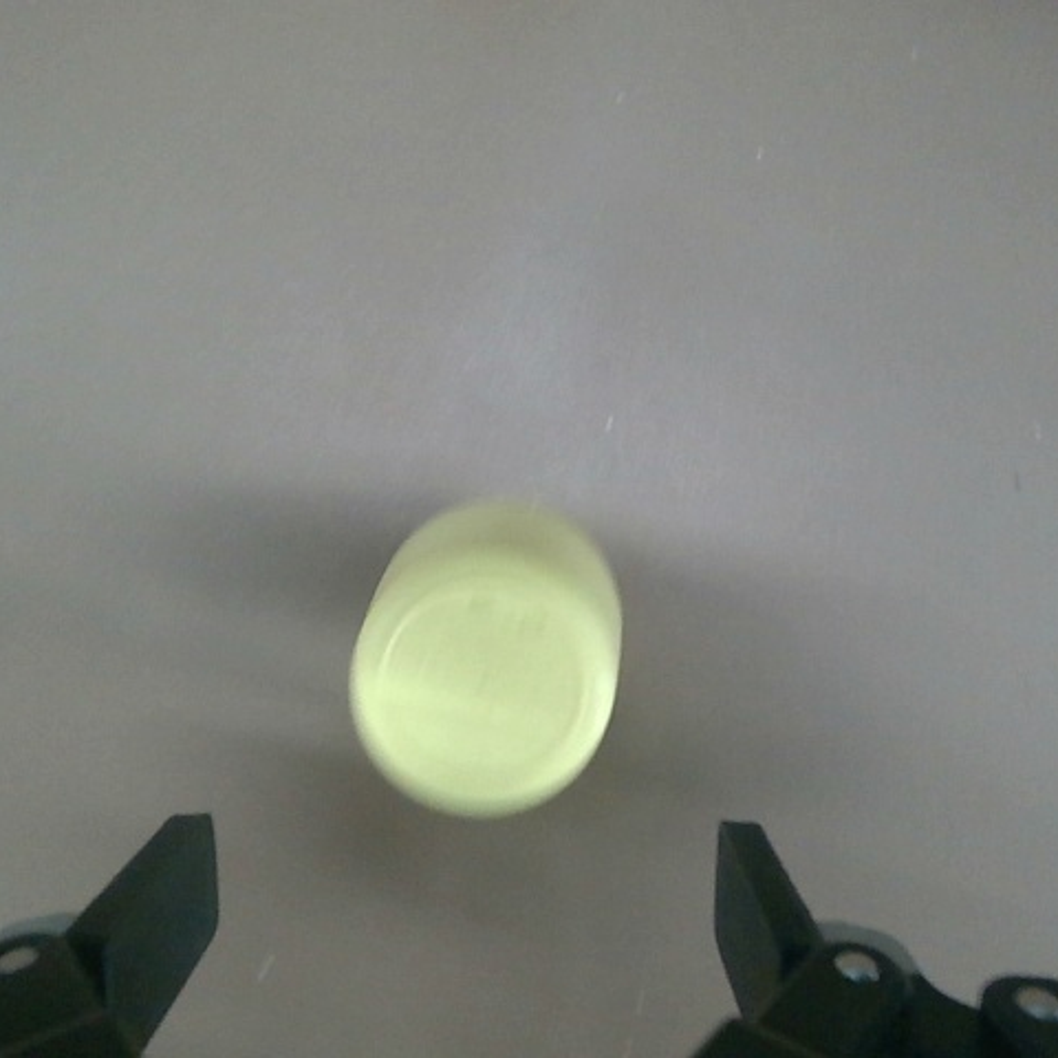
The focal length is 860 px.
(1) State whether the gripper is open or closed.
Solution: It is open.
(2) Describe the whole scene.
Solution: A pale yellow-green, rounded object that looks like an upside-down cup sits on a plain grey surface. Two dark gripper fingers, spread apart, reach in from the bottom corners. Soft shadows fall around the object, and the surface has a few small light marks.
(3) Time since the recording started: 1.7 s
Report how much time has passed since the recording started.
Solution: 1.7 seconds have passed since the recording started.
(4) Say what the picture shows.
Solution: The picture shows a pale yellow-green, cup-like object on a grey surface, with two dark gripper fingers at the bottom corners.
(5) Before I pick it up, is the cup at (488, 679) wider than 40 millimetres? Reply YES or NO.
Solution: YES.
